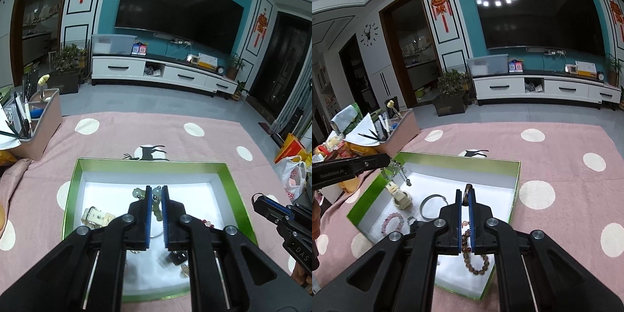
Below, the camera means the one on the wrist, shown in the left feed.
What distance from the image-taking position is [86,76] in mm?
1476

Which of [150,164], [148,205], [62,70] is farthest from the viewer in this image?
[62,70]

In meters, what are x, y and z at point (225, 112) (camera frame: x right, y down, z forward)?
(0.924, -0.575, 1.739)

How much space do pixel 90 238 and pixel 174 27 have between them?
206.7 cm

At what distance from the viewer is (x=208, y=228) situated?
0.07 meters

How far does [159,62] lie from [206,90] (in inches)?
30.95

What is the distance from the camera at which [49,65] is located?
6.616ft

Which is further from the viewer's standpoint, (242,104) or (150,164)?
(242,104)

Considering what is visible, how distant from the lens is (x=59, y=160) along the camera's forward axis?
0.918 feet

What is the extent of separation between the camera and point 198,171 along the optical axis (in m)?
0.28

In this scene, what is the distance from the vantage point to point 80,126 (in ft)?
1.19

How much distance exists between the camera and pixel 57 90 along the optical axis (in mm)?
292

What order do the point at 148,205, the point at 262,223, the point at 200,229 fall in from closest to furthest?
1. the point at 200,229
2. the point at 148,205
3. the point at 262,223

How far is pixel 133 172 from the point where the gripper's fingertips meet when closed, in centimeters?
12.8

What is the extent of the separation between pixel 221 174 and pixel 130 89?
1563 millimetres

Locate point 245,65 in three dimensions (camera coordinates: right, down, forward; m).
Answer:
(1.523, -1.537, 1.811)

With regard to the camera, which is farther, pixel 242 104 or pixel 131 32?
pixel 242 104

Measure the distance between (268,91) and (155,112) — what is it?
2.44m

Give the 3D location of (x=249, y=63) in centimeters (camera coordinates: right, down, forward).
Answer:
(161.1, -158.6, 177.9)

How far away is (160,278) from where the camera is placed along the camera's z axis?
173 mm

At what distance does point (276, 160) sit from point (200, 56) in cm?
167.7

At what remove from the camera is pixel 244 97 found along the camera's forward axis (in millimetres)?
2354

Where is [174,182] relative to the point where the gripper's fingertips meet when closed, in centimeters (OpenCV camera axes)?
(3.8, 2.2, 16.3)

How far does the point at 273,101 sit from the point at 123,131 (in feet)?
9.72

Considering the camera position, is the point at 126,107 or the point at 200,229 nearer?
the point at 200,229

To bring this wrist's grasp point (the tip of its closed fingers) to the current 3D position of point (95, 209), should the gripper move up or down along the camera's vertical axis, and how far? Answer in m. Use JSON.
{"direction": "down", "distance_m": 0.042}

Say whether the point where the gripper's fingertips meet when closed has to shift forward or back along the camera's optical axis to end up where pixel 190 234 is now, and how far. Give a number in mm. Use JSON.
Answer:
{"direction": "back", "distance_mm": 64}
